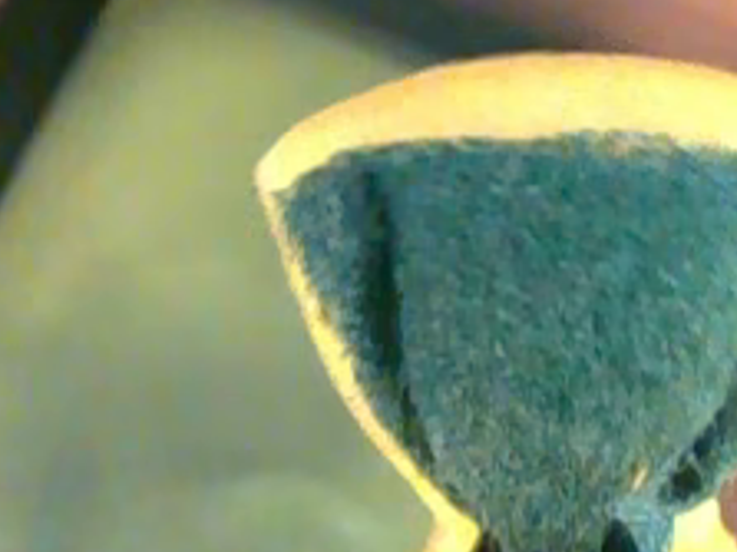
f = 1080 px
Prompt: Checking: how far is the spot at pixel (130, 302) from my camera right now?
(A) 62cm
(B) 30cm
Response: B

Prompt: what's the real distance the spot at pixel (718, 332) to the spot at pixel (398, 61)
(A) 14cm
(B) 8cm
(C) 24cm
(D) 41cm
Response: C

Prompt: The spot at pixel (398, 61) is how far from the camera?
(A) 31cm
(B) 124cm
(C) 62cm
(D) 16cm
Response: A

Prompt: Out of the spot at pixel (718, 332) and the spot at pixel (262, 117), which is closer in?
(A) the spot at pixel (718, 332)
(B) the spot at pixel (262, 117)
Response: A

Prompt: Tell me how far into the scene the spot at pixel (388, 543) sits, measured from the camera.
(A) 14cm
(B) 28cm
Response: B

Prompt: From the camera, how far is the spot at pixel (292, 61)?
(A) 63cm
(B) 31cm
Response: B

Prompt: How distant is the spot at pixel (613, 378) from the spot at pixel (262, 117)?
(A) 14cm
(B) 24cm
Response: B

